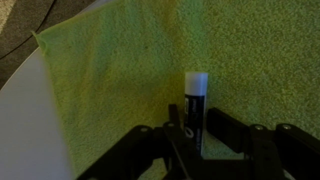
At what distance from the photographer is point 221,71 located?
153 millimetres

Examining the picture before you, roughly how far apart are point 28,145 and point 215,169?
272mm

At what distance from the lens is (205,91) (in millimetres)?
153

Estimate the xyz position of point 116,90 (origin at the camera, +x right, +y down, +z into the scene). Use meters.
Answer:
(-0.046, -0.001, 0.192)

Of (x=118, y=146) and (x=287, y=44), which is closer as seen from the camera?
(x=118, y=146)

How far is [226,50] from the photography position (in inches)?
5.89

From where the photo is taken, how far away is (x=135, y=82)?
7.18 inches

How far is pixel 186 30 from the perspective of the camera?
0.158 metres

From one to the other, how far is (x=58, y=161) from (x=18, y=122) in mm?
84

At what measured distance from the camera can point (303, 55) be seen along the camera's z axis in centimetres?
13.3

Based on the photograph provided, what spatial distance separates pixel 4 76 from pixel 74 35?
156.9 cm

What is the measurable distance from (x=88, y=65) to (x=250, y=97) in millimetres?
163

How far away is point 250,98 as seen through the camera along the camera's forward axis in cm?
14.9

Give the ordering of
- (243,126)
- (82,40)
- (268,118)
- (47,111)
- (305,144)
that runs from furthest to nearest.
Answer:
(47,111), (82,40), (268,118), (243,126), (305,144)

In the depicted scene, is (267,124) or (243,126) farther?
(267,124)

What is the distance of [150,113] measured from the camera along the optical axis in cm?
18.2

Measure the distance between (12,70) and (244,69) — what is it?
5.375 feet

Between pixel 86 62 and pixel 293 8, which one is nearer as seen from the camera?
pixel 293 8

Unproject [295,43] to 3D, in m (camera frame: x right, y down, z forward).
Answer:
(0.097, -0.034, 0.133)

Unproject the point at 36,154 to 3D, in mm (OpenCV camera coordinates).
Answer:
(-169, 87, 251)

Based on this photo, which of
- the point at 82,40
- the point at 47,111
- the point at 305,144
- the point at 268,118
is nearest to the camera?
the point at 305,144

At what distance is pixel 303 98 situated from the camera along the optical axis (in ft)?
0.447

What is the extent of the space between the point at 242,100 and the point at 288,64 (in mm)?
42
